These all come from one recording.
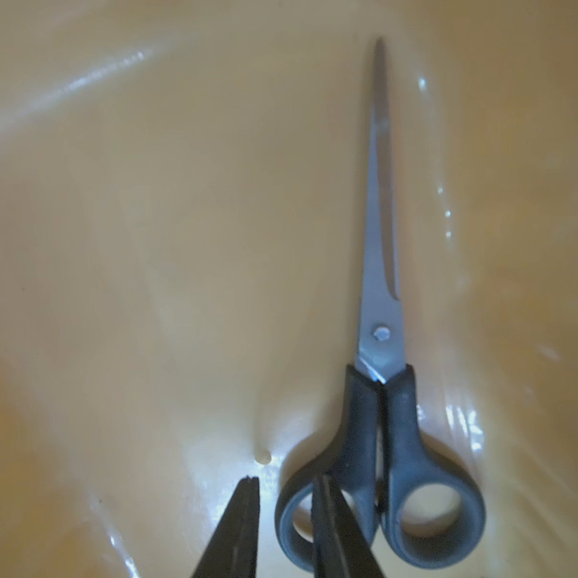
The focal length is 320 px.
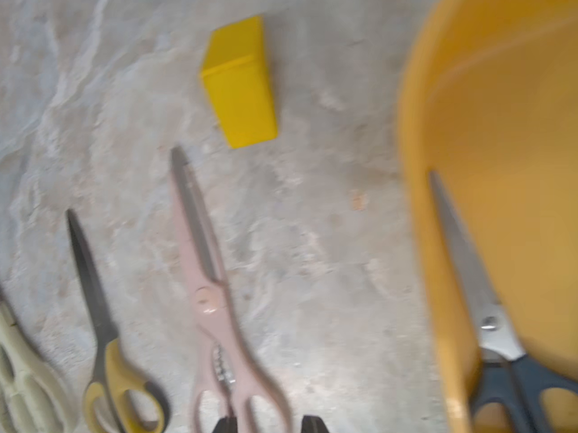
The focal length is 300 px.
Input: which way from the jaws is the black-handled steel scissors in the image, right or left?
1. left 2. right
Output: 2. right
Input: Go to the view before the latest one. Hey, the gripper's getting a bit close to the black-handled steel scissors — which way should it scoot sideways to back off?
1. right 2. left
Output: 2. left
